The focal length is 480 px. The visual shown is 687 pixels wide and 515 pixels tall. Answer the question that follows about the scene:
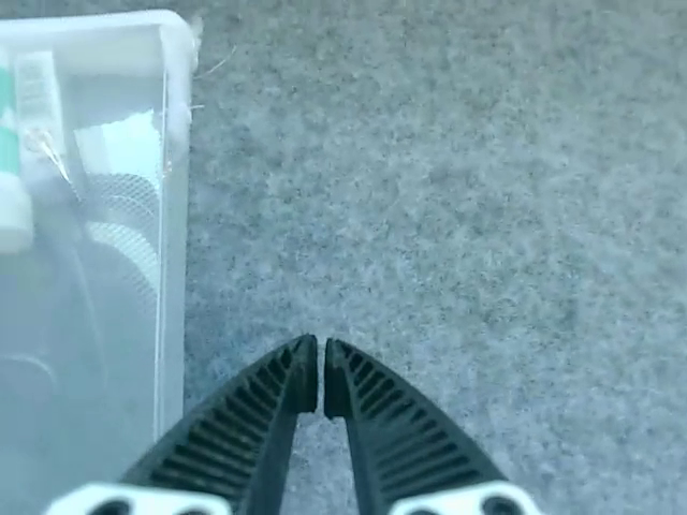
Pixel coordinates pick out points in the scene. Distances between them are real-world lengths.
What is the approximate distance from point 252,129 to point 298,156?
2.3 cm

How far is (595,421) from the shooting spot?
0.162 m

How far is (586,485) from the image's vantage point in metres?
0.153

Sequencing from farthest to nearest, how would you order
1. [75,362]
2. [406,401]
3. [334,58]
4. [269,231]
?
1. [334,58]
2. [269,231]
3. [75,362]
4. [406,401]

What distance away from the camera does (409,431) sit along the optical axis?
93 millimetres

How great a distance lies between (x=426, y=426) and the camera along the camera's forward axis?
9.4cm

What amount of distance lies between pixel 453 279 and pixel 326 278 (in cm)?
4.7

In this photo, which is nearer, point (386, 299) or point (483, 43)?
point (386, 299)

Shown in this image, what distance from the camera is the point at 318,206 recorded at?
18.7 centimetres

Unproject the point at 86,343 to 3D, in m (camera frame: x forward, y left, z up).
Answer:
(0.150, 0.083, -0.026)

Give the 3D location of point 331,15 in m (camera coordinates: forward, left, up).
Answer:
(0.231, 0.012, 0.115)

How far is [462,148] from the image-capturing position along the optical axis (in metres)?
0.204

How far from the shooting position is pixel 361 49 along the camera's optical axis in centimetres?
22.4

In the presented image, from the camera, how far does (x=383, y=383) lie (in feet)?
0.354

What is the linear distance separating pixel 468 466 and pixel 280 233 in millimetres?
118

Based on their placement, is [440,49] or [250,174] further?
[440,49]

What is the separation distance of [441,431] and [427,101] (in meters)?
0.159

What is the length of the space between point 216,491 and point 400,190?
13.8 centimetres

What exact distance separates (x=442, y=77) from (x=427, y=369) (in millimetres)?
133

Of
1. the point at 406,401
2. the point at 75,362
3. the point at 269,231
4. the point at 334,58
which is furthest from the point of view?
the point at 334,58

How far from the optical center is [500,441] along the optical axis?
0.156 meters

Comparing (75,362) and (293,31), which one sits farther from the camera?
(293,31)

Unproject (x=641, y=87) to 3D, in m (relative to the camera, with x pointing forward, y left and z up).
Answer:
(0.228, -0.134, 0.080)
